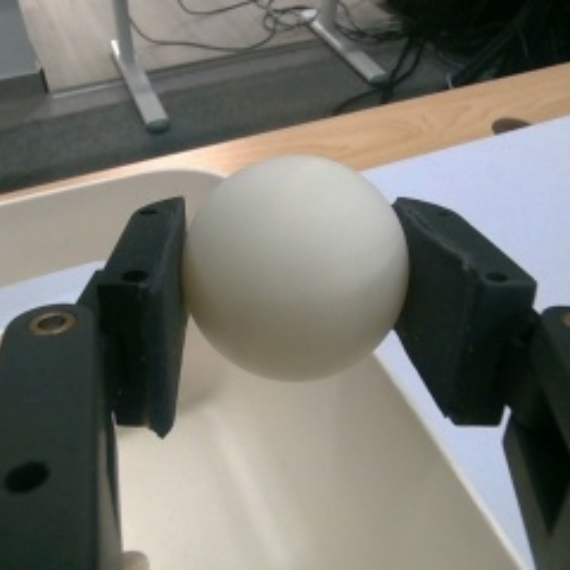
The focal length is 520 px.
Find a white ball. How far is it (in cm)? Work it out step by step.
Position in the image: (295, 264)
Endpoints: (295, 157), (295, 378)
Apparent size = 378 - 157 = 221 px
Actual size ≈ 4.4 cm
Distance = focal length * actual size / apparent size = 520 * 4.4 / 221 = 10.4 cm
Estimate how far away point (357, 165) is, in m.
0.459
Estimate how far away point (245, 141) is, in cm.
47.0
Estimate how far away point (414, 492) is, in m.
0.137
